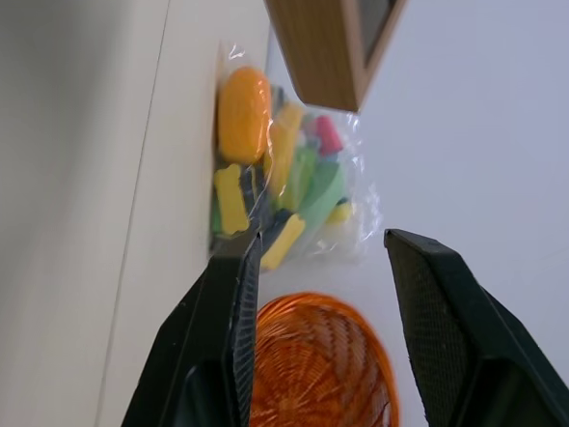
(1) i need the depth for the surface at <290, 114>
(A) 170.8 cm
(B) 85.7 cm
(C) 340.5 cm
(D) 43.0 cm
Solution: (D) 43.0 cm
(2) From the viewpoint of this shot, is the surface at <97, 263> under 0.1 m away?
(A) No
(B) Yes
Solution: (A) No
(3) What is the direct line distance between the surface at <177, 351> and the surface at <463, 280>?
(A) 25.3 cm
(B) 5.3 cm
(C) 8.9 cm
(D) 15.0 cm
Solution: (B) 5.3 cm
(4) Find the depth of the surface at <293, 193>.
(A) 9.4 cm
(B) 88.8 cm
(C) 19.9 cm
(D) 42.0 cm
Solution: (D) 42.0 cm
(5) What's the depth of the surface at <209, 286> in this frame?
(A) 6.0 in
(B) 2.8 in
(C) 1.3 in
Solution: (B) 2.8 in
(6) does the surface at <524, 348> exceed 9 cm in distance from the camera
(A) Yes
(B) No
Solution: (B) No
